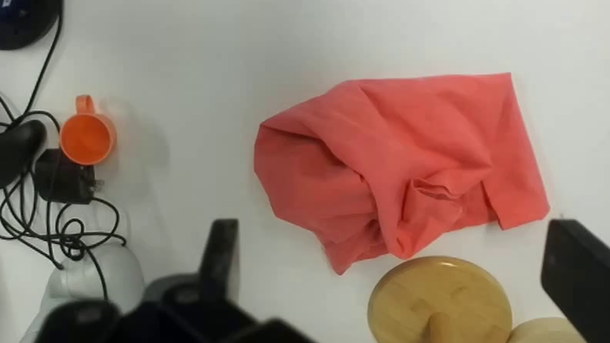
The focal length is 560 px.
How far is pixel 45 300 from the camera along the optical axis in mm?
672

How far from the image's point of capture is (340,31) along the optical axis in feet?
1.899

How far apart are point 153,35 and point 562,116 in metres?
0.435

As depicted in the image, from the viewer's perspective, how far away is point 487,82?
55.2cm

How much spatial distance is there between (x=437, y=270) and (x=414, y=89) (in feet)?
0.743

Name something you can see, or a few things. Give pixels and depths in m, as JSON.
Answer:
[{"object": "orange garment", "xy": [393, 148], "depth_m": 0.520}, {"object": "orange cup", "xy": [86, 139], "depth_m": 0.636}]

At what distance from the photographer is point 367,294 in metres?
0.712

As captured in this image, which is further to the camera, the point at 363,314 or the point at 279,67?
the point at 363,314

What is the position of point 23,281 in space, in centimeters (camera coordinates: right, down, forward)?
(-40.1, 15.7, 78.9)

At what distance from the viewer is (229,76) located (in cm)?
61.8

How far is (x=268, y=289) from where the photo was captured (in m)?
0.731

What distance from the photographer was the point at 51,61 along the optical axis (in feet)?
2.095

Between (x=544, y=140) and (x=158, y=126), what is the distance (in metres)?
0.423

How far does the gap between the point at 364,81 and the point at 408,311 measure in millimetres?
291

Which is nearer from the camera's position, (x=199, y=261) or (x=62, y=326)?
(x=62, y=326)

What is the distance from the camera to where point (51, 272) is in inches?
27.69

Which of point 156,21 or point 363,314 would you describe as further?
point 363,314

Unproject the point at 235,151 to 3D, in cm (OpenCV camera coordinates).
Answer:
(-8.2, -2.3, 65.5)
